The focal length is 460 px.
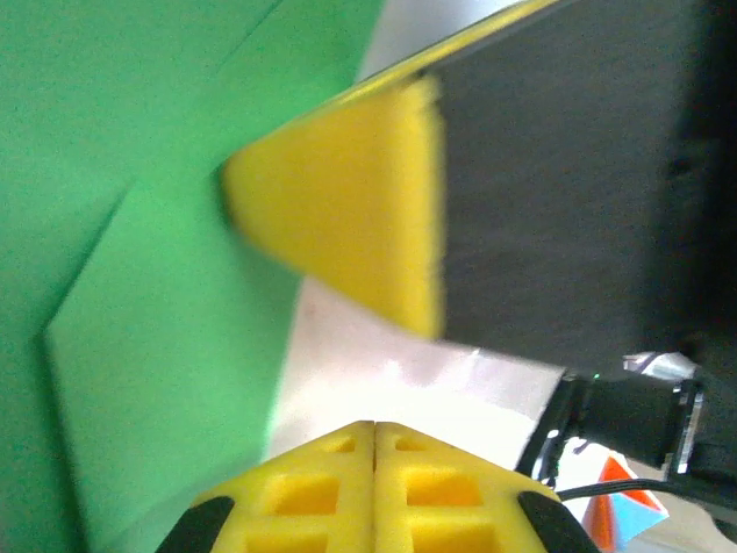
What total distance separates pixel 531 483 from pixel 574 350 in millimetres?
21

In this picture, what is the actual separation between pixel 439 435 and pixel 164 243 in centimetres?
13.6

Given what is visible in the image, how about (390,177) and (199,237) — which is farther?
(199,237)

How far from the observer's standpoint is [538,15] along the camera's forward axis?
0.049m

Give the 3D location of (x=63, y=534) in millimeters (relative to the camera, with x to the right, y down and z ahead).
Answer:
(-46, 39, 68)

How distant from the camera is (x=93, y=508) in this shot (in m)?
0.071

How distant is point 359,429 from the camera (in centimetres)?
8.6

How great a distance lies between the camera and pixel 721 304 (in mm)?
72

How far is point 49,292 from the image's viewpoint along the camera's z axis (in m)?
0.060

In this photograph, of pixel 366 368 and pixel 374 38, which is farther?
pixel 366 368

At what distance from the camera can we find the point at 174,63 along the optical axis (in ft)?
0.218

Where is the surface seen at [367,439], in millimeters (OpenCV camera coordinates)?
(0, 29, 82)

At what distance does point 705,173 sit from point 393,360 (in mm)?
91

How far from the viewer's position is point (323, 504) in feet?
0.239

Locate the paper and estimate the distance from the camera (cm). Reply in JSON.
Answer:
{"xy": [147, 277], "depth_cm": 7.0}

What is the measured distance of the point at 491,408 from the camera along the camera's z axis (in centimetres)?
21.5

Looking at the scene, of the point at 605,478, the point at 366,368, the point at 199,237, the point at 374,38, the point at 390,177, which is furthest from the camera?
the point at 605,478

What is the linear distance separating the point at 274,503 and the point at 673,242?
0.226 feet
